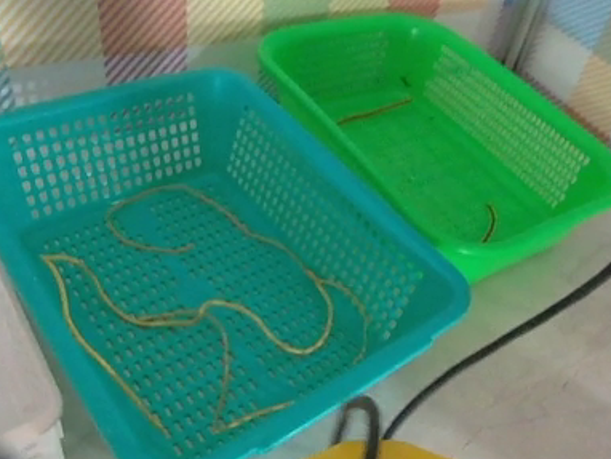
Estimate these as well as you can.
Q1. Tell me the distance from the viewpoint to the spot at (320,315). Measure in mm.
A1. 542 millimetres from the camera.

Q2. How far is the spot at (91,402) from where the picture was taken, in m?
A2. Roughly 0.356 metres.

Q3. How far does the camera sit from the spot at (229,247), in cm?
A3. I'd say 58.7 centimetres.

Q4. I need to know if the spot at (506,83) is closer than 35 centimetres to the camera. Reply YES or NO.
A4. NO

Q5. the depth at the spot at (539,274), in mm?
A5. I'd estimate 620 millimetres.

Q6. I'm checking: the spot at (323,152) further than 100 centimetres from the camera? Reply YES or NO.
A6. NO

